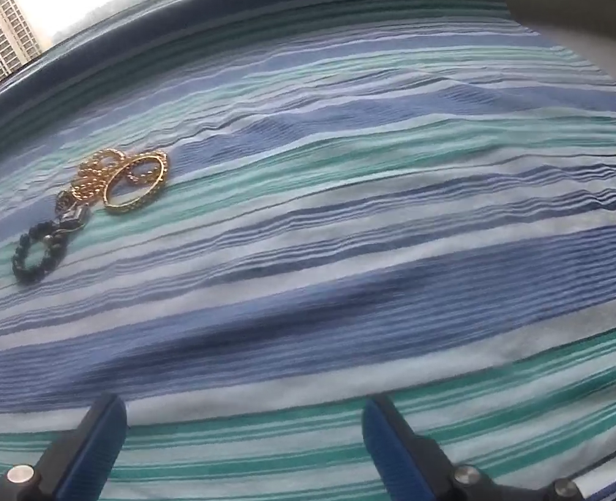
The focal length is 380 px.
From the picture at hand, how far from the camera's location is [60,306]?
24.6 centimetres

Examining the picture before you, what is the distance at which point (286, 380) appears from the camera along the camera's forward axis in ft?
0.593

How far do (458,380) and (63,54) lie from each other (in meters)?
0.755

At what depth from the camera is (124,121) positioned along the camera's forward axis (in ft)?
1.536

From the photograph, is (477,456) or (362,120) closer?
(477,456)

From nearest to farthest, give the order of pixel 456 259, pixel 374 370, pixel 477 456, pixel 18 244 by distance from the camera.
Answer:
1. pixel 477 456
2. pixel 374 370
3. pixel 456 259
4. pixel 18 244

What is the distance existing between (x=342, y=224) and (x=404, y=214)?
4.2cm

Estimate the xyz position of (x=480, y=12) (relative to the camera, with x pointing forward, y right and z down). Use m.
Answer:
(0.552, 0.342, -0.450)

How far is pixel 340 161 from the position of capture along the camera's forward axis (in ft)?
0.968

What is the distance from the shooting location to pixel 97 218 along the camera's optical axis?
0.318 m

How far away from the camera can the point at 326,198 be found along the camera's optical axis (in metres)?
0.268

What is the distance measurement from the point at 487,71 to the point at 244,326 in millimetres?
404

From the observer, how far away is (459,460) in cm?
13.8

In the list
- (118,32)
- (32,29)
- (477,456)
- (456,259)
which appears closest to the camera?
(477,456)

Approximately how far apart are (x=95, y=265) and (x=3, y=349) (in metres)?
0.109

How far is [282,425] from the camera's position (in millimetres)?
165

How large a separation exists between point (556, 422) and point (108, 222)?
1.188 feet

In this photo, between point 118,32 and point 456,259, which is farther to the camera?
point 118,32

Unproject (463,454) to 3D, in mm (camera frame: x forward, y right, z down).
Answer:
(140, 73, 86)

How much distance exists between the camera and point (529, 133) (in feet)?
0.942

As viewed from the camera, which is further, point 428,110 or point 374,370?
point 428,110

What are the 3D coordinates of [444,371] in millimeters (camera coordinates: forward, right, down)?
(169, 69, 56)

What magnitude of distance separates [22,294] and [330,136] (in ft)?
1.024
